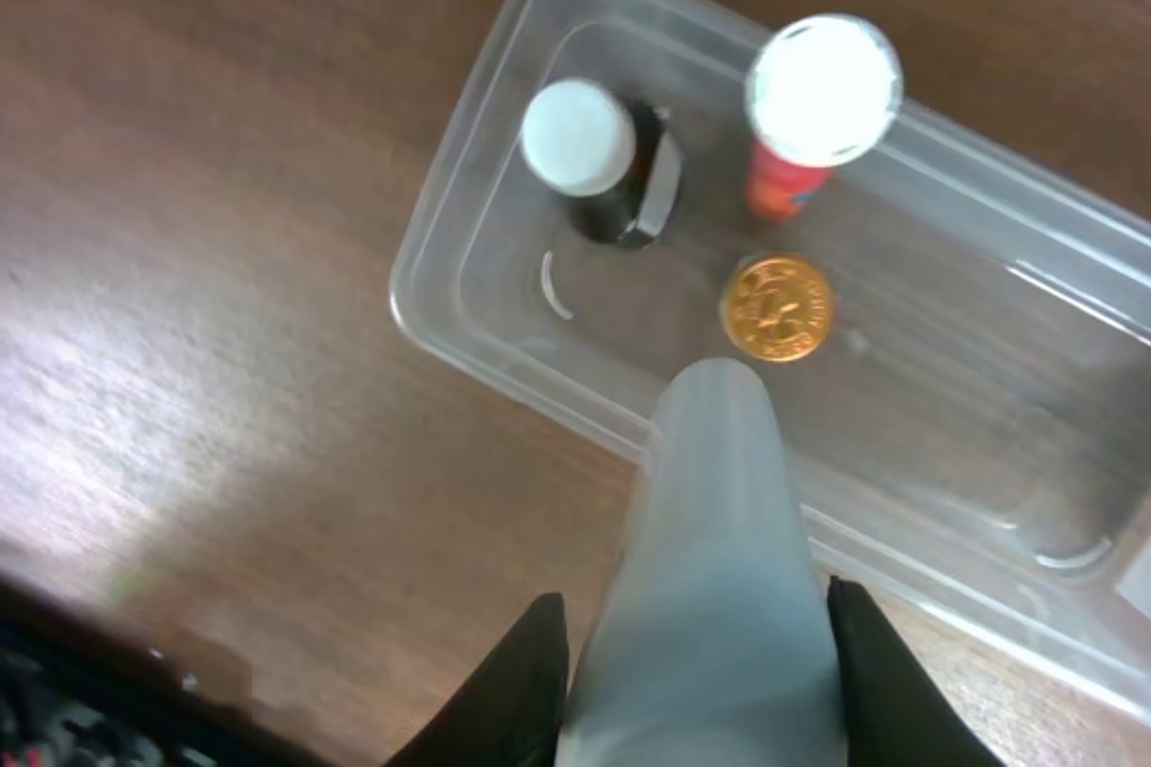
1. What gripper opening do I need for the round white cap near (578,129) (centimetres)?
Approx. 3.2 centimetres
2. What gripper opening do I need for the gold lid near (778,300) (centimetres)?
Approx. 4.0 centimetres
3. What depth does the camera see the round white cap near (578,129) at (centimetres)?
Approx. 19.9 centimetres
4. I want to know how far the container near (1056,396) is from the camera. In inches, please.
Approx. 12.0 inches
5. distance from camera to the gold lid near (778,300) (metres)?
Approx. 0.257 metres
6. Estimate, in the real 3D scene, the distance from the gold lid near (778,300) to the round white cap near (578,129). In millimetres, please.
Approx. 98 millimetres
